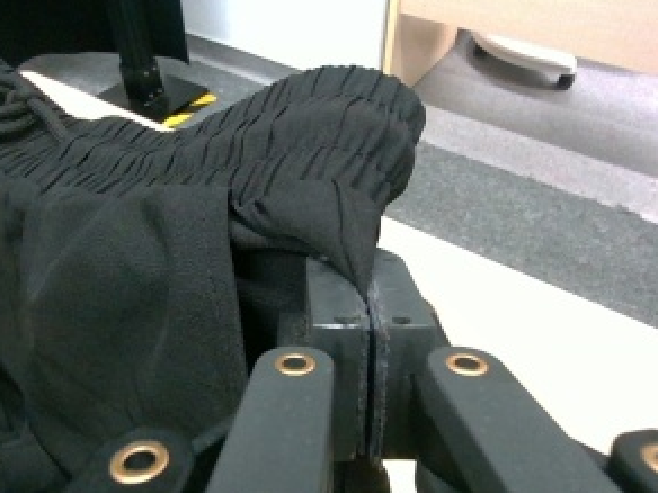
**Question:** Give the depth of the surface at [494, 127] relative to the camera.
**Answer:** 1.570 m

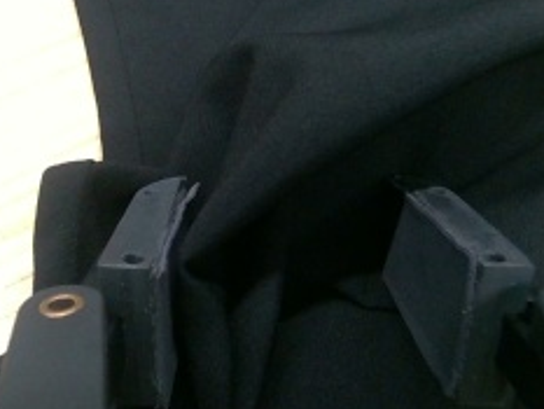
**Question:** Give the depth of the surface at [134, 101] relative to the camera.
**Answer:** 0.124 m

